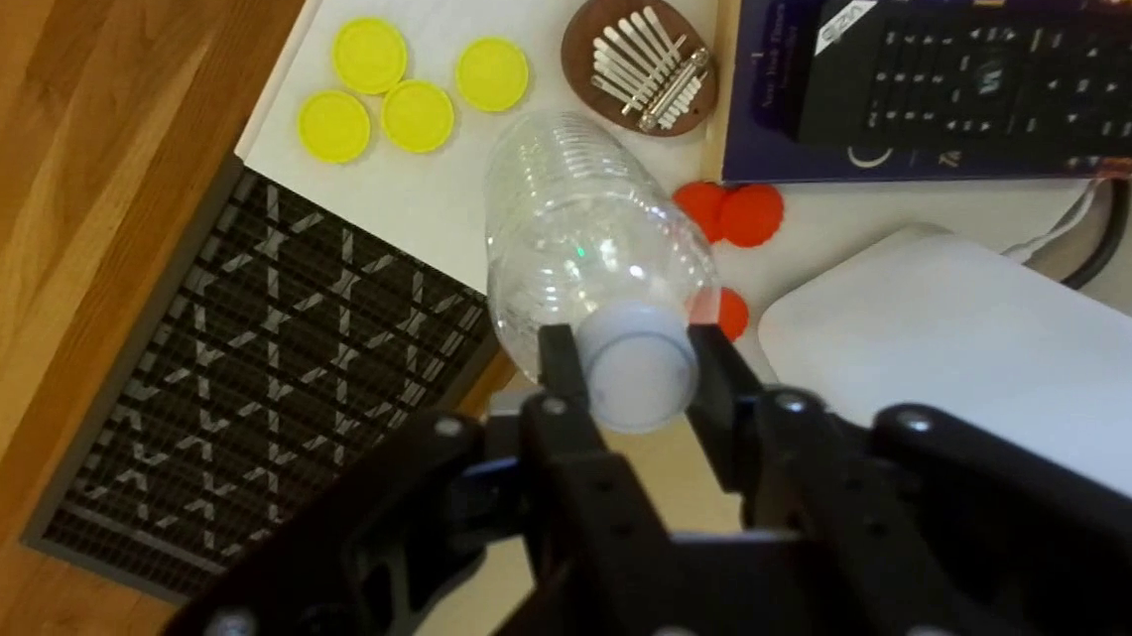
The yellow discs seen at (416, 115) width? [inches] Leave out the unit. 1.3
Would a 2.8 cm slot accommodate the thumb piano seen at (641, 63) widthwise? Nope.
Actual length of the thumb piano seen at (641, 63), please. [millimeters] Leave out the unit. 70
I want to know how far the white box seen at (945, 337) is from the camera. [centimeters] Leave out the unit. 27.6
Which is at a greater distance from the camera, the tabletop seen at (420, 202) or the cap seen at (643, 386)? tabletop
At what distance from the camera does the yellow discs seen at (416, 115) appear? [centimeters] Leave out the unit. 31.9
